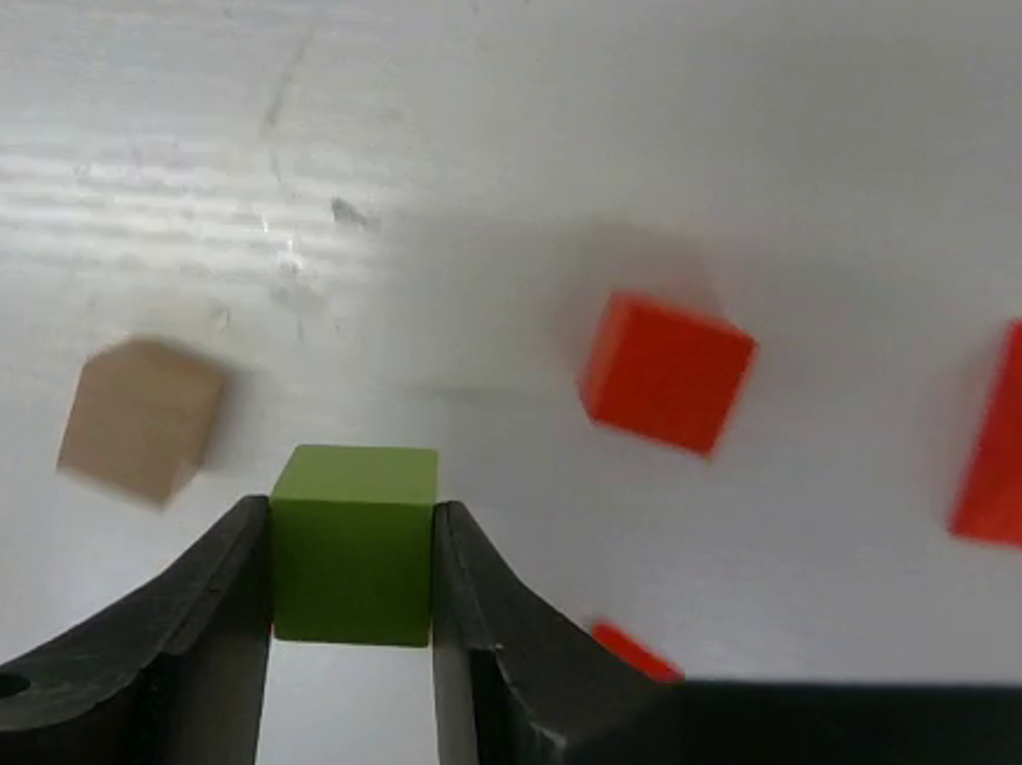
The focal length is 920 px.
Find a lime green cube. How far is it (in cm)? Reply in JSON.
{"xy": [354, 532], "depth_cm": 13.8}
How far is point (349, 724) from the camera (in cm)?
22.4
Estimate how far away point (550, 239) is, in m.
0.191
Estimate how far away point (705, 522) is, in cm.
20.2
